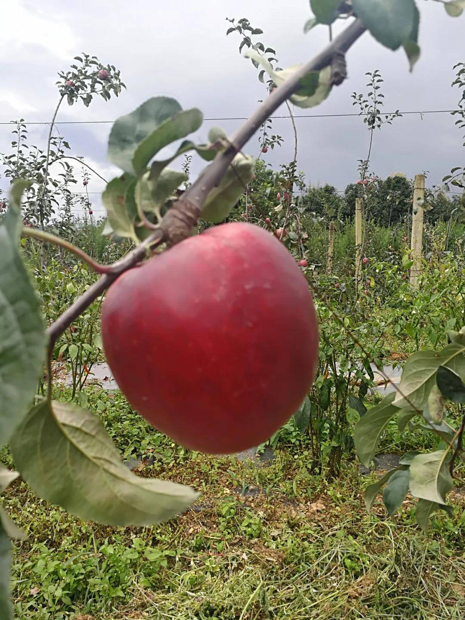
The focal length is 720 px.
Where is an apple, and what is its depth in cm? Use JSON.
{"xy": [213, 337], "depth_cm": 24.0}
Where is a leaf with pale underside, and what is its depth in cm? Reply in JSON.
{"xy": [88, 469], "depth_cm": 26.5}
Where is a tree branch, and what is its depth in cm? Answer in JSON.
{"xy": [208, 180], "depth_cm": 25.4}
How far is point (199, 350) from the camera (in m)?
0.240
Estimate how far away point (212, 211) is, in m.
0.288
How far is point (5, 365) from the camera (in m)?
0.212
